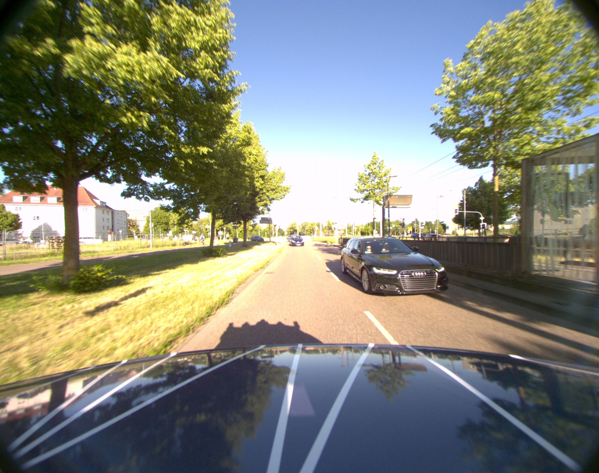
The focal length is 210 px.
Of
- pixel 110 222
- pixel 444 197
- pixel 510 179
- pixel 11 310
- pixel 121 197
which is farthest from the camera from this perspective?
pixel 110 222

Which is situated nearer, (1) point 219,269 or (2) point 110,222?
(1) point 219,269

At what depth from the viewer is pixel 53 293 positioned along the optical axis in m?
5.71

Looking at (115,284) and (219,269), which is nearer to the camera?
(115,284)

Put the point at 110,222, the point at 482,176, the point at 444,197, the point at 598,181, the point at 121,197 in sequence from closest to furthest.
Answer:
the point at 598,181 < the point at 121,197 < the point at 444,197 < the point at 482,176 < the point at 110,222

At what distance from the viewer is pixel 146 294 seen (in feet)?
19.7

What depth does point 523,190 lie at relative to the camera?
4.67 m

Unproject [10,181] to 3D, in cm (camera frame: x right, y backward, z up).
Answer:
(-1002, -726, 198)

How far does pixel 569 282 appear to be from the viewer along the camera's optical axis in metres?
4.78

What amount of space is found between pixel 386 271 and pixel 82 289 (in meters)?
8.60

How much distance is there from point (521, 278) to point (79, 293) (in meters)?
11.3

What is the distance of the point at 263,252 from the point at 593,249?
663 inches

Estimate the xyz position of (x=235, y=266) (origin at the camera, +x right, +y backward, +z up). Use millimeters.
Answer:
(-3283, -10549, -1395)

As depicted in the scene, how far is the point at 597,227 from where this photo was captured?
11.2 ft

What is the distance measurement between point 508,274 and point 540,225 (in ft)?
4.14

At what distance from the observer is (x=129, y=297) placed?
19.3ft

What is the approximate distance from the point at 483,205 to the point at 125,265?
172 ft

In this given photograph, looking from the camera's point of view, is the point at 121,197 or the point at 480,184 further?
the point at 480,184

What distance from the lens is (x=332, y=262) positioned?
1252cm

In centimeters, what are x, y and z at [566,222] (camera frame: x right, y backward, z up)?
(502, -398, 32)

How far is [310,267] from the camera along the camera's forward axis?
11.1 m

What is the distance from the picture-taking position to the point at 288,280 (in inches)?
313

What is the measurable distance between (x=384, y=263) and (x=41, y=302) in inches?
361
